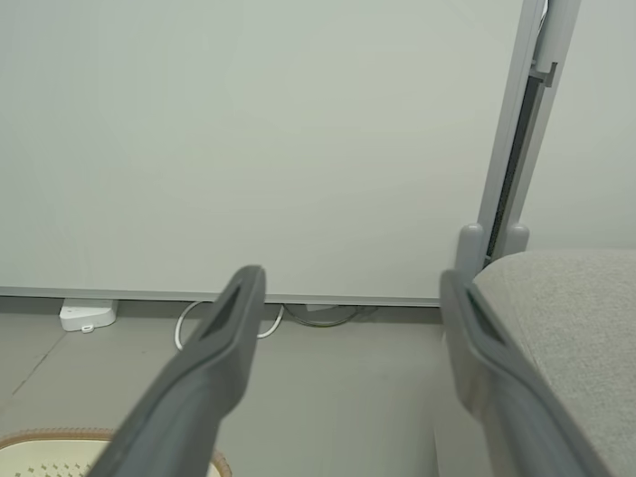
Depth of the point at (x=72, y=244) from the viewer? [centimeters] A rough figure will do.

Close to 79 cm.

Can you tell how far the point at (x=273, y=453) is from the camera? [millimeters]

Depth: 628 mm.

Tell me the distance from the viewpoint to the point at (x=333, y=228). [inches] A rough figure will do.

Estimated at 29 in.

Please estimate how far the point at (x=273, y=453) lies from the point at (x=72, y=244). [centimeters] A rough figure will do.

My estimate is 49 cm.

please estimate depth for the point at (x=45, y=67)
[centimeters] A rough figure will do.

Roughly 65 cm from the viewpoint.

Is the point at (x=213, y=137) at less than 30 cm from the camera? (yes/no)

no

